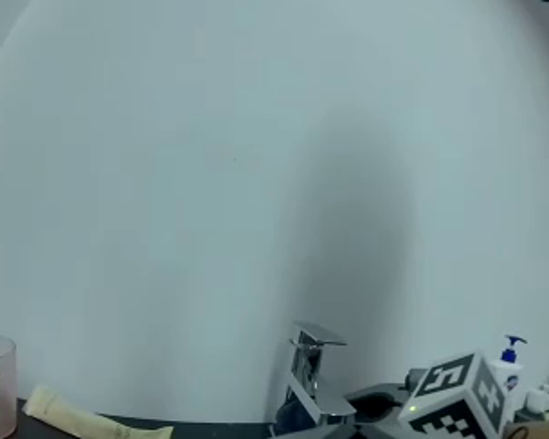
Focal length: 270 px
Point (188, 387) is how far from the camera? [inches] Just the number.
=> 13.6
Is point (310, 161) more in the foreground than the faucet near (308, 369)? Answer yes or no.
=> No.
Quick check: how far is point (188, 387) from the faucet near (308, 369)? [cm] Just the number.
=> 18.3
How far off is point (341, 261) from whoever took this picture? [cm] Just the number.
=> 42.7
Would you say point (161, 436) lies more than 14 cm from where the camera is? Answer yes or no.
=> Yes.
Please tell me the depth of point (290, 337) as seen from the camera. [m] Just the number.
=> 0.391
